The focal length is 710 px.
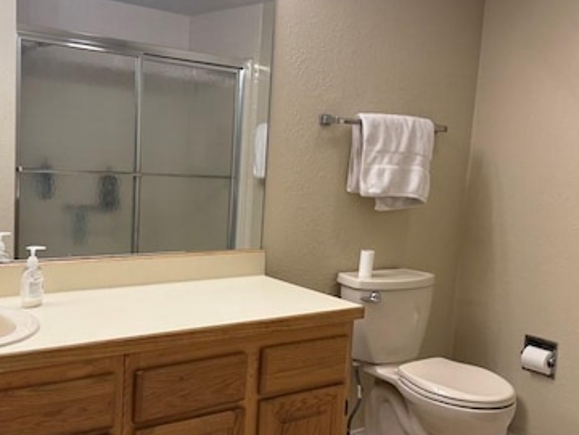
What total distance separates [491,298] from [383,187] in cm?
84

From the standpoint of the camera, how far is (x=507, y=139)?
314cm

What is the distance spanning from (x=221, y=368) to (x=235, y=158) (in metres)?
0.92

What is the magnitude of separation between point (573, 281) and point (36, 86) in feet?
7.13

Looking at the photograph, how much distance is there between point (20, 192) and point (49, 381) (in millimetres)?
723

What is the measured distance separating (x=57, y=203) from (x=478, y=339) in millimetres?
2018

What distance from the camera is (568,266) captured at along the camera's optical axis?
2.92 meters

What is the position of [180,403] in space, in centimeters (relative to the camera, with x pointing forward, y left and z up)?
(185, 28, -49)

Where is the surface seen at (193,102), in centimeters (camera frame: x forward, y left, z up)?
(247, 33, 39)

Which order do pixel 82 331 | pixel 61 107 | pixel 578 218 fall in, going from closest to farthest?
pixel 82 331 < pixel 61 107 < pixel 578 218

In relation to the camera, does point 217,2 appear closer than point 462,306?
Yes

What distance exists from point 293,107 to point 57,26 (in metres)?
0.89

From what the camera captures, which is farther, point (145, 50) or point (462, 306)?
point (462, 306)

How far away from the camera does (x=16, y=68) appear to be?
2.09 meters

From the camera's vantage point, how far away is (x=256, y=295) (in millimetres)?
2269

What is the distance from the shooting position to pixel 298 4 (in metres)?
2.62

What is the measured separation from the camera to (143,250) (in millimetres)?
2363

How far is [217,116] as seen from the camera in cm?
253

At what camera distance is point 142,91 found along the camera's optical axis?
7.65 ft

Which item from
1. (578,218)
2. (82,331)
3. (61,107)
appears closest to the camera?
(82,331)

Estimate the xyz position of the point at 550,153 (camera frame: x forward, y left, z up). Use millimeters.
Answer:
(2978, -1097, 265)

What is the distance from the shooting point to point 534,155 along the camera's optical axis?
3.04m
